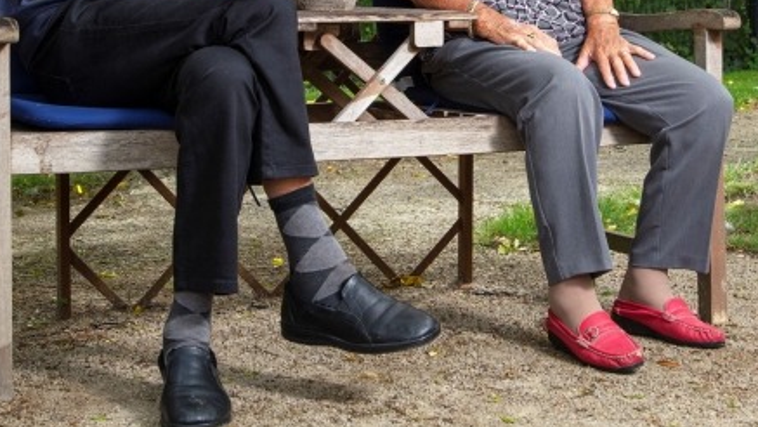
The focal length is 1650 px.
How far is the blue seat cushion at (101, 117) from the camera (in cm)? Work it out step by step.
Edges: (10, 108), (173, 126)
Physical span ~ 35.4 cm
Span in pixels = sqrt((173 - 10)**2 + (126 - 108)**2) = 164 px
Depth = focal length * physical span / span in pixels = 1650 * 35.4 / 164 = 356.2 cm
